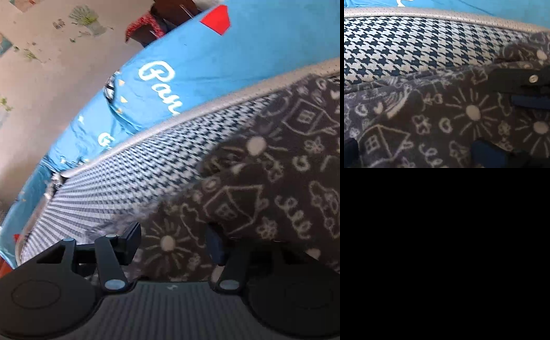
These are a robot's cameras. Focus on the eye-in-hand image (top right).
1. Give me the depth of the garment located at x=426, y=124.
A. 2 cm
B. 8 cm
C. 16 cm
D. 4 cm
C. 16 cm
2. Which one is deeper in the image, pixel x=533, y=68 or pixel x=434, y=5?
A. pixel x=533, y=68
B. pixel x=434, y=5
B. pixel x=434, y=5
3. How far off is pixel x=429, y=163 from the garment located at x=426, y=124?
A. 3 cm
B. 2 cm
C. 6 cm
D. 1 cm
A. 3 cm
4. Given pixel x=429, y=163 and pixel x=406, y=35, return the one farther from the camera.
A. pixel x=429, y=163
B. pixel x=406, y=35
B. pixel x=406, y=35
